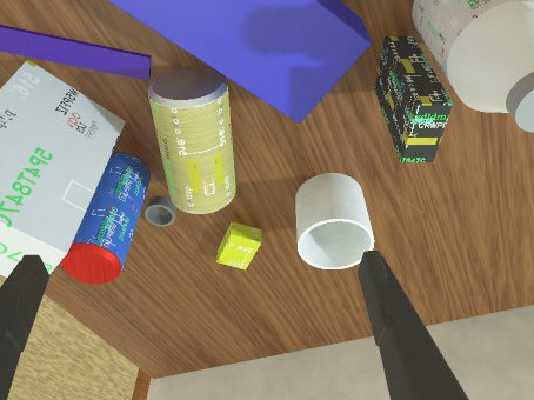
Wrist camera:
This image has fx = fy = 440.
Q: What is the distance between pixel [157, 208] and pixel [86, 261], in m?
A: about 0.15 metres
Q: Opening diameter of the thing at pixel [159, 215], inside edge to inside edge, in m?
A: about 0.03 metres
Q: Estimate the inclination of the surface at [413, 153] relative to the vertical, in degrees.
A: about 90 degrees
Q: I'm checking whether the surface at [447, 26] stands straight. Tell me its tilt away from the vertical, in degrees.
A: about 0 degrees
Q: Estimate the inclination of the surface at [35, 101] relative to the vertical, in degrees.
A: about 0 degrees
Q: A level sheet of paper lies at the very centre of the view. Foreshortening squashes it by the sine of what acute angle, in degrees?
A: about 48 degrees
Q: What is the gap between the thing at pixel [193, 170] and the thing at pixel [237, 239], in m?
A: about 0.07 metres
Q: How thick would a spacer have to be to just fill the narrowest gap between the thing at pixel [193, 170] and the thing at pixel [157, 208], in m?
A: about 0.04 metres
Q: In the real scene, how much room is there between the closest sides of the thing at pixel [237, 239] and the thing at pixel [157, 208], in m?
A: about 0.06 metres
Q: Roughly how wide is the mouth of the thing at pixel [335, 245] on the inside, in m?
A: about 0.07 metres
